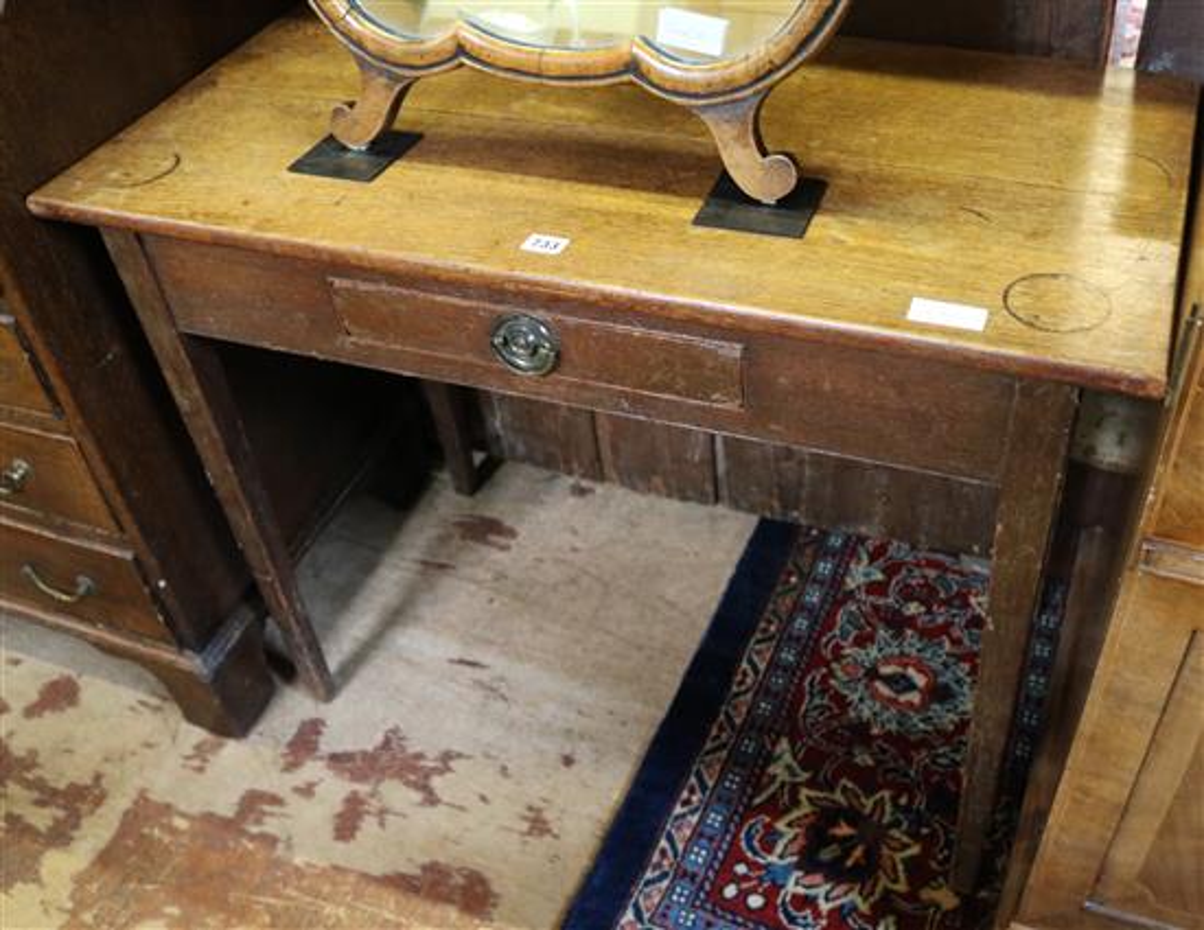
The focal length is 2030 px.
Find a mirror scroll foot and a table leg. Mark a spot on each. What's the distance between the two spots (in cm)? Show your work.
Mirror scroll foot: pixel (749, 149), depth ≈ 179.8 cm
Table leg: pixel (1010, 600), depth ≈ 182.8 cm
Offset across the image ≈ 46.6 cm
Depth offset = 182.8 - 179.8 = 3.0 cm
Straight-line distance = √(offset across the image² + depth offset²) = √(46.6² + 3.0²) = 46.7 cm
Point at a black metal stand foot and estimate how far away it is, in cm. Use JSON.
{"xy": [353, 160], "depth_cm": 192.7}
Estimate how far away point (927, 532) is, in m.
2.518
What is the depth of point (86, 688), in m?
2.558
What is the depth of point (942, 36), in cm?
208.7
